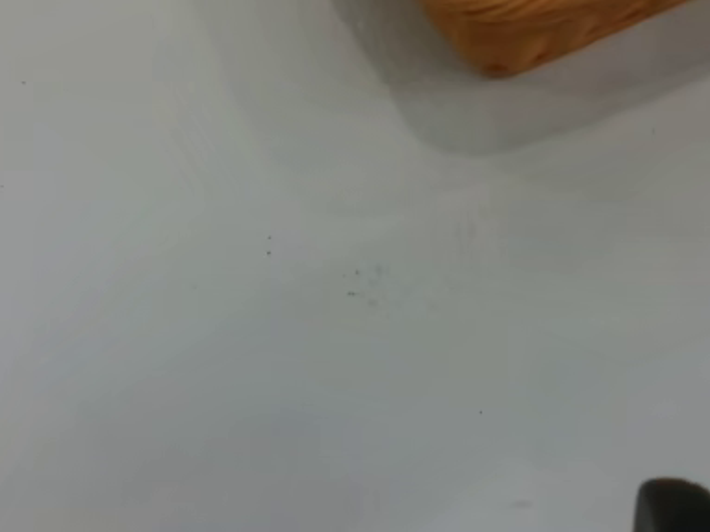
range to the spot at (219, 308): 487 mm
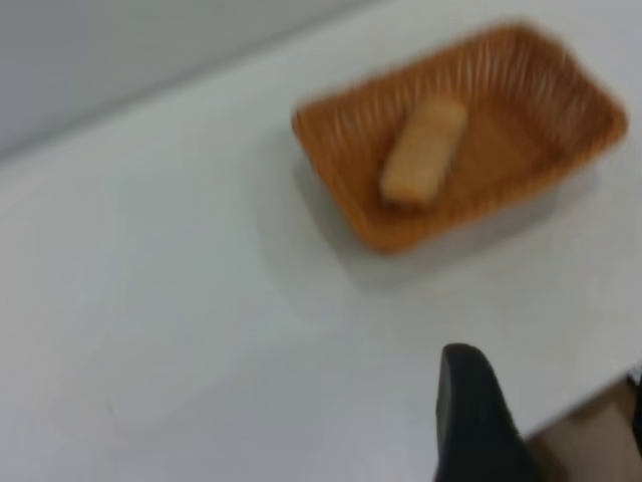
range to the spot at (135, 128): 771 mm
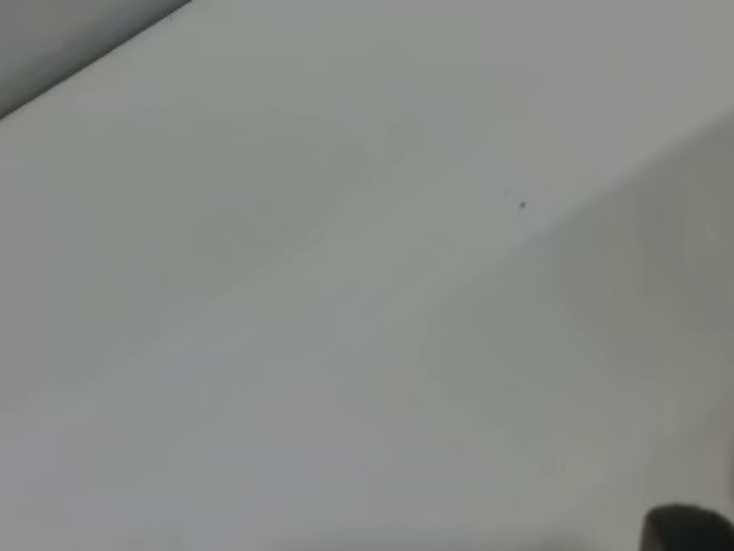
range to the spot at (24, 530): 406 mm
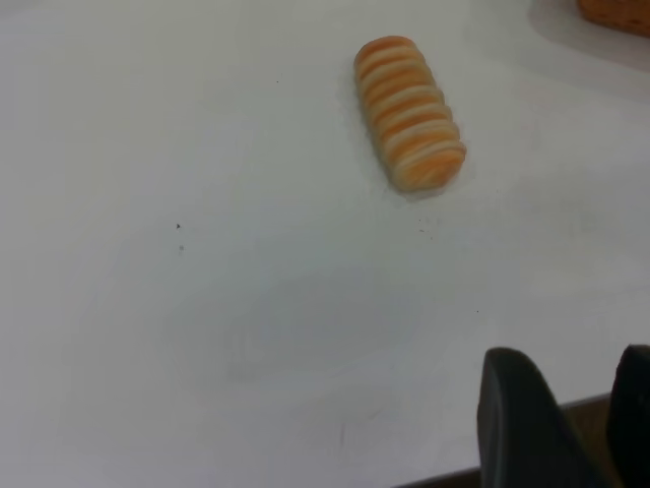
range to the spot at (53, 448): 429 mm
